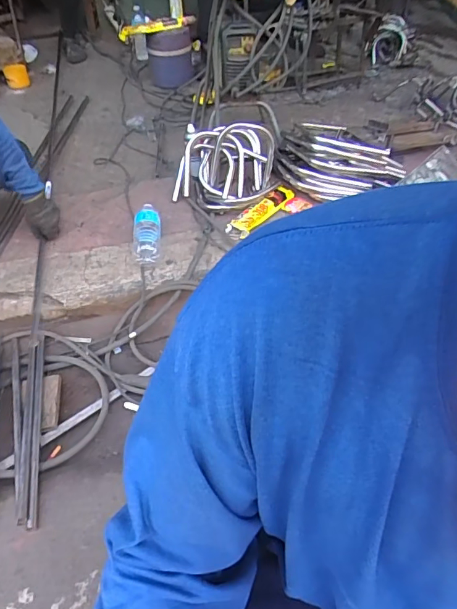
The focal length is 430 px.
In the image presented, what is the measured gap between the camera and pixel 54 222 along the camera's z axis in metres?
1.25

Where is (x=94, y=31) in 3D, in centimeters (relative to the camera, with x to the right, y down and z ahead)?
(-75.4, -153.8, 244.5)

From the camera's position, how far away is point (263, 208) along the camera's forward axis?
127.7 centimetres

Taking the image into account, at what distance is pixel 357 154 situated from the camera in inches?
50.11

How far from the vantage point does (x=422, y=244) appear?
0.18m

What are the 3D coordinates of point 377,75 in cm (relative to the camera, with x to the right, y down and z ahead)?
(64.9, -99.9, 188.7)

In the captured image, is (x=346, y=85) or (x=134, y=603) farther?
(x=346, y=85)

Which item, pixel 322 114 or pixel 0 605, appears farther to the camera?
pixel 322 114

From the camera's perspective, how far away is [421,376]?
18.9 centimetres

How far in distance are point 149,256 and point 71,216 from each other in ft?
1.19

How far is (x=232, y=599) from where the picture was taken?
13.16 inches

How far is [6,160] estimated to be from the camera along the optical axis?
1105mm

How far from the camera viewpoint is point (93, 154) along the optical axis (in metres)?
1.65

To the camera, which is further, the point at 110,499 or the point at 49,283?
the point at 49,283

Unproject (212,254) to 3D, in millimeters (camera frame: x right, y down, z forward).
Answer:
(-45, -136, 1186)

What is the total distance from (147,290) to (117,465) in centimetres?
45.2

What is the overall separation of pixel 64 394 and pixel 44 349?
0.15m

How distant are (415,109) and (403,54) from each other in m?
0.48

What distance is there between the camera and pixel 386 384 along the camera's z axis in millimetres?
194

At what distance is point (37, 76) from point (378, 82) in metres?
1.67

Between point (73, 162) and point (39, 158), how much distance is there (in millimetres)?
115

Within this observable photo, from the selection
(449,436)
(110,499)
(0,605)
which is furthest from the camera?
(110,499)

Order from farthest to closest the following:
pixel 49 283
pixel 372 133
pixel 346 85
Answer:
pixel 346 85 > pixel 372 133 > pixel 49 283
